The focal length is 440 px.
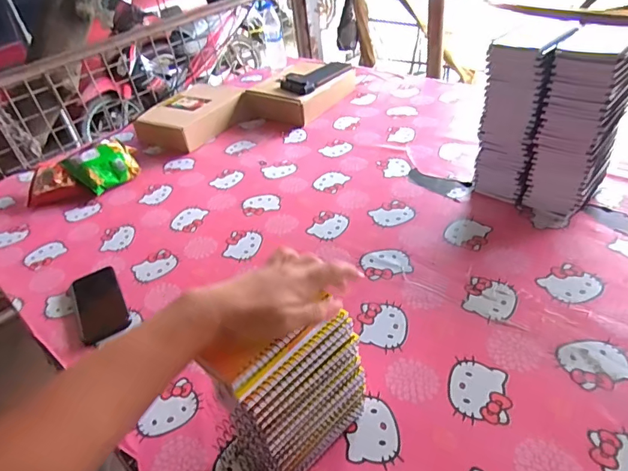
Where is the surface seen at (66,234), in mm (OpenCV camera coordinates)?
(-528, -2, 938)

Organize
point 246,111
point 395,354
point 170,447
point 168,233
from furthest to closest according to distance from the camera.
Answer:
point 246,111, point 168,233, point 395,354, point 170,447

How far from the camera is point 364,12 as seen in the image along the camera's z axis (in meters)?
1.984

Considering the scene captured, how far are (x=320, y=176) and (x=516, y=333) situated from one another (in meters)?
0.535

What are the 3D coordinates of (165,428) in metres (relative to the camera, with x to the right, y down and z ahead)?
(-0.190, 0.248, 0.564)

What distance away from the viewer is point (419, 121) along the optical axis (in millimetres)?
1141

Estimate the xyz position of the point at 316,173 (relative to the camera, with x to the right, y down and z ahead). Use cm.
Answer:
(0.5, -14.1, 100.1)

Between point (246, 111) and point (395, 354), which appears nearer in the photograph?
point (395, 354)

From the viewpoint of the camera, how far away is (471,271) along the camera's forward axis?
706 millimetres

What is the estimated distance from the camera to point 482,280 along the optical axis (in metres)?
0.688

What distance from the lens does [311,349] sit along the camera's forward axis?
1.350ft

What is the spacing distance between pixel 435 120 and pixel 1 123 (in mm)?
1143

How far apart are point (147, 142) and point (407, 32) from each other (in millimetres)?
1423

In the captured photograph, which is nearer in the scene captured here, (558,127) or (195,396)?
(195,396)

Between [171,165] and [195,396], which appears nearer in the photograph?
[195,396]

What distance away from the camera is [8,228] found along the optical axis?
1.003 metres

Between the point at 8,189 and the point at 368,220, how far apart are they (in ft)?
3.211

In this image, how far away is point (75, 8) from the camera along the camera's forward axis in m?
1.988

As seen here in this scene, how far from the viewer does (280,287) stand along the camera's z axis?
15.47 inches

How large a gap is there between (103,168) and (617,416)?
1071mm

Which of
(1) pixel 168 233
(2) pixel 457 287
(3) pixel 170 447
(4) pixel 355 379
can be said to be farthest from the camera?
(1) pixel 168 233

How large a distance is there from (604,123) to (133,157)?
1001 mm

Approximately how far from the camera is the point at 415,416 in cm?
53.4
